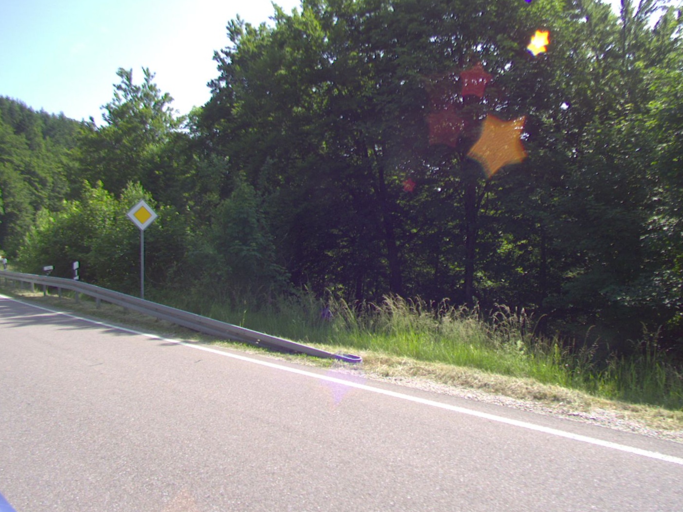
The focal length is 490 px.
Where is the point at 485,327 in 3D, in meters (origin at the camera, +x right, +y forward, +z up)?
(5.09, 16.98, -2.46)

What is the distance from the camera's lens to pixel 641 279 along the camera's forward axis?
11.0 metres

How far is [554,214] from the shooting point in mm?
14383

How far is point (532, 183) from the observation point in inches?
584

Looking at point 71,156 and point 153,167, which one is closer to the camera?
point 153,167

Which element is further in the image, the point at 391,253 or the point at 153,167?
the point at 153,167

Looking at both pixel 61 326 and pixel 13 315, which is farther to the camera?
pixel 13 315

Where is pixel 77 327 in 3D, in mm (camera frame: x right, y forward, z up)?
(-5534, 10525, -1456)

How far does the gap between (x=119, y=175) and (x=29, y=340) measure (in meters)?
49.0

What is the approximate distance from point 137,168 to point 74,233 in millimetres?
35077

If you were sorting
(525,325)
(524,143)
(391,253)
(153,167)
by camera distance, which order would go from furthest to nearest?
(153,167) > (391,253) > (525,325) > (524,143)

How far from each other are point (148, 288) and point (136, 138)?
141ft

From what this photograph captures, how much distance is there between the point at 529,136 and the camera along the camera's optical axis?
17479mm

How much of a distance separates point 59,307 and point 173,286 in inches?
132

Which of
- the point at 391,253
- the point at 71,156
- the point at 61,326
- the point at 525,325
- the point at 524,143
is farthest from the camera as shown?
the point at 71,156

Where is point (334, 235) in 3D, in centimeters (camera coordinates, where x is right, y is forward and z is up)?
(-34, 2600, 108)

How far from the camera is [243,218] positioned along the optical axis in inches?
563

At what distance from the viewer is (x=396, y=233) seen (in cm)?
2667

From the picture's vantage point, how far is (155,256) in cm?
1896

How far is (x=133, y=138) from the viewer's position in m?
56.9

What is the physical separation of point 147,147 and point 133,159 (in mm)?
2349

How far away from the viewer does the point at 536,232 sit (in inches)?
600

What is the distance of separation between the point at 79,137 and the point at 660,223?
67496mm
